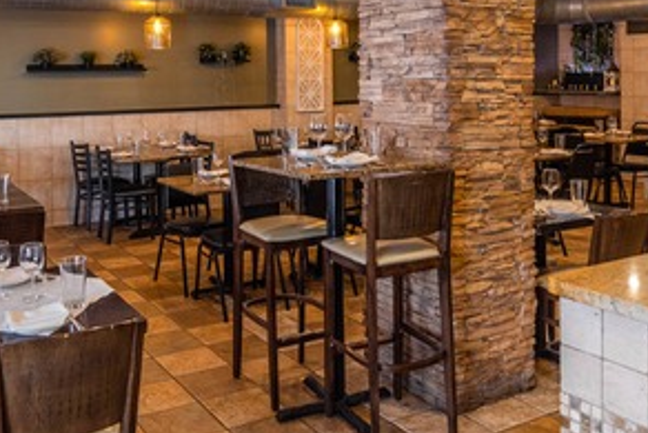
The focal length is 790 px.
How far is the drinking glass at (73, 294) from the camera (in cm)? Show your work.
Opposite edges: (69, 256), (76, 324)
Physical span ≈ 24.3 cm
Span in pixels = √((76 - 69)² + (324 - 256)²) = 68 px
Distance = focal length × physical span / span in pixels = 790 × 24.3 / 68 = 282.3 cm
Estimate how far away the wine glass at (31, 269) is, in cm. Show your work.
Opposite edges: (33, 240), (35, 291)
Physical span ≈ 18.7 cm
Span in pixels = √((35 - 33)² + (291 - 240)²) = 51 px
Distance = focal length × physical span / span in pixels = 790 × 18.7 / 51 = 289.7 cm
